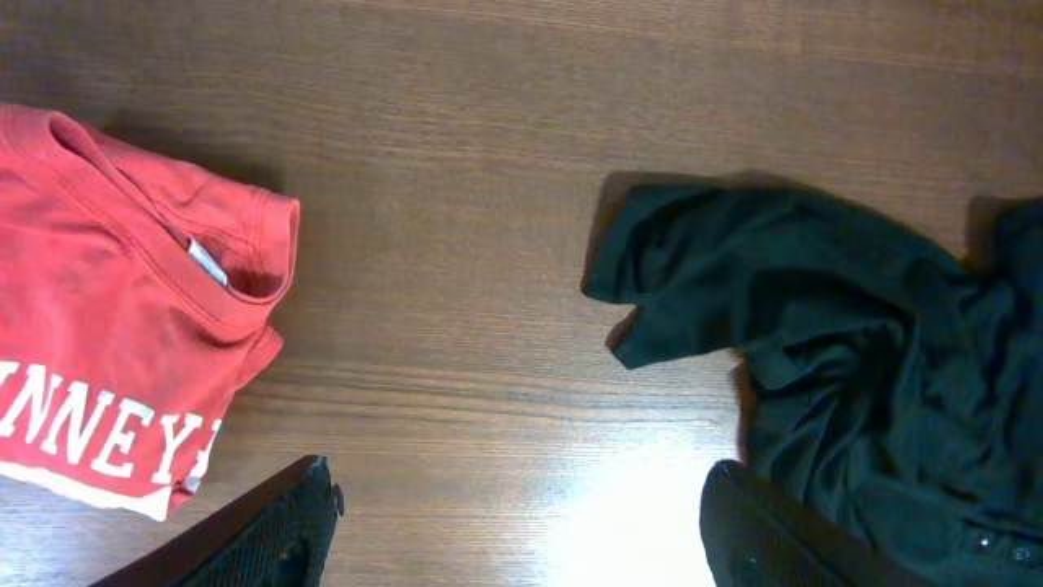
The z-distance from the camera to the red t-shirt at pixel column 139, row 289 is 29.7 centimeters.
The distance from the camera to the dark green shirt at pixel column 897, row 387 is 34.7 centimeters.
